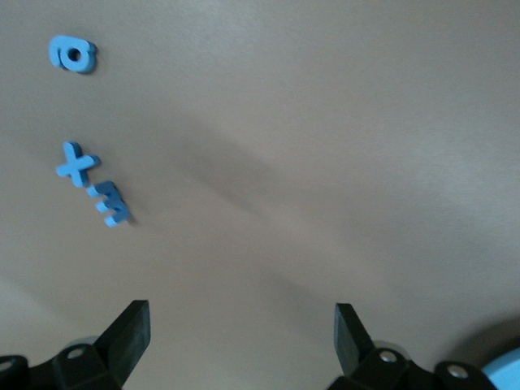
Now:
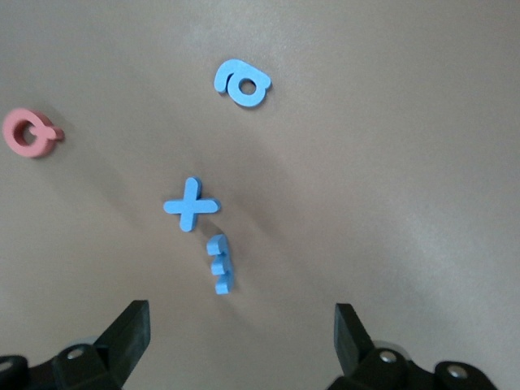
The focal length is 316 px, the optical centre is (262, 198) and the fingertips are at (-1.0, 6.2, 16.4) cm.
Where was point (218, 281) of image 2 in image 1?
[105, 216]
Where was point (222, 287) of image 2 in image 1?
[110, 220]
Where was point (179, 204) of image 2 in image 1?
[66, 166]
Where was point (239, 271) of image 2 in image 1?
[132, 207]
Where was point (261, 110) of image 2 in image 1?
[96, 71]
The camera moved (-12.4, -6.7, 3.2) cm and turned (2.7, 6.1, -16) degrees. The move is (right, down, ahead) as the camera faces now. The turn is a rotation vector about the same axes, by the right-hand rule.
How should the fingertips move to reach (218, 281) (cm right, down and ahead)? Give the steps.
Match in image 1: (105, 216)
Lens distortion: small
Corrected for the turn = (105, 216) rotated by (-2.7, -6.1, 16) degrees = (60, 181)
Disparity in x = 60 - 218 = -158 px
Pixels from centre = 60 - 262 = -202 px
Depth = (focal length × move right - pixels from centre × move ahead) / disparity = (316 × (-12.4) - (-202) × 3.2) / (-158) = (-3918.4 - (-646.4)) / (-158) = -3272 / (-158) = 20.7 cm
Right of the camera = (x - centre x) × depth / focal length = (218 - 262) × 20.7 / 316 = -2.9 cm
Down from the camera = (y - centre y) × depth / focal length = (281 - 198) × 20.7 / 316 = 5.4 cm
From the fingertips = (right, down, depth) - fingertips = (-2.9, 5.4, 20.7) - (-1.0, 6.2, 16.4) = (-1.9, -0.8, 4.3) cm
Between the fingers? no
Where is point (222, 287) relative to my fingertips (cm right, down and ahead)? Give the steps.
Match in image 1: (110, 220)
Lens distortion: small
Corrected for the turn = (110, 220) rotated by (-2.7, -6.1, 16) degrees = (64, 186)
Disparity in x = 64 - 222 = -158 px
Pixels from centre = 64 - 262 = -198 px
Depth = (focal length × move right - pixels from centre × move ahead) / disparity = (316 × (-12.4) - (-198) × 3.2) / (-158) = (-3918.4 - (-633.6)) / (-158) = -3284.8 / (-158) = 20.8 cm
Right of the camera = (x - centre x) × depth / focal length = (222 - 262) × 20.8 / 316 = -2.6 cm
Down from the camera = (y - centre y) × depth / focal length = (287 - 198) × 20.8 / 316 = 5.9 cm
From the fingertips = (right, down, depth) - fingertips = (-2.6, 5.9, 20.8) - (-1.0, 6.2, 16.4) = (-1.6, -0.3, 4.4) cm
Between the fingers? no
